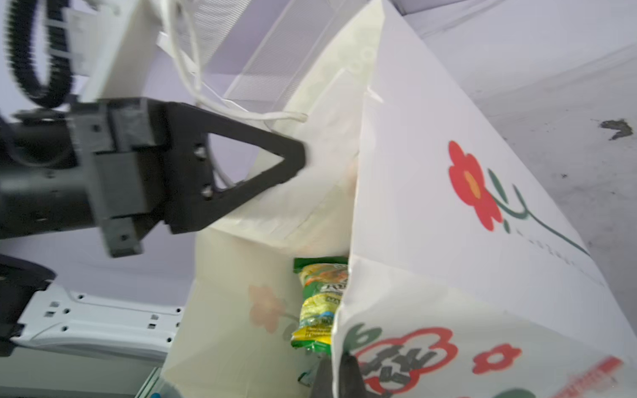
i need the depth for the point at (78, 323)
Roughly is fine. 343 mm
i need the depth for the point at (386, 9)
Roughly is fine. 149 mm
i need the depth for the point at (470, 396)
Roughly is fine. 114 mm
